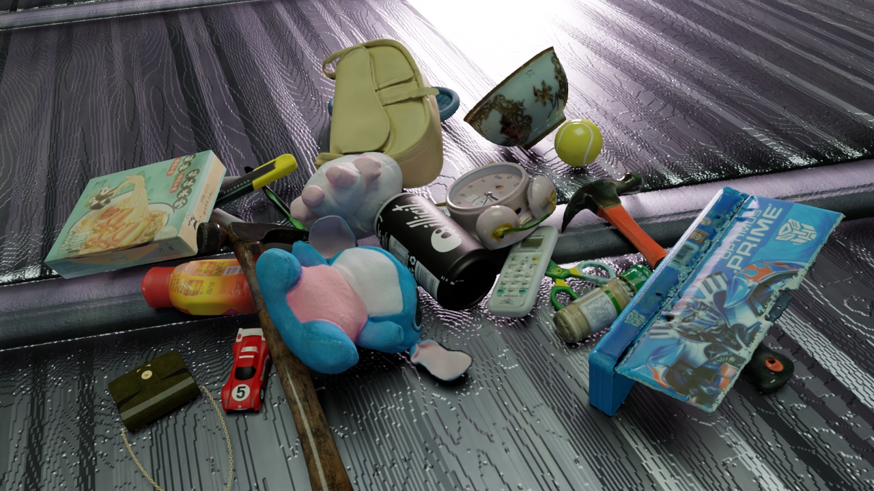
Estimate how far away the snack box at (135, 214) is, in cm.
77.5
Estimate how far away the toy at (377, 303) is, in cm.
61.2
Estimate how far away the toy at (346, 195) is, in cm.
74.1
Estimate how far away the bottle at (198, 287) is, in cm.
71.0
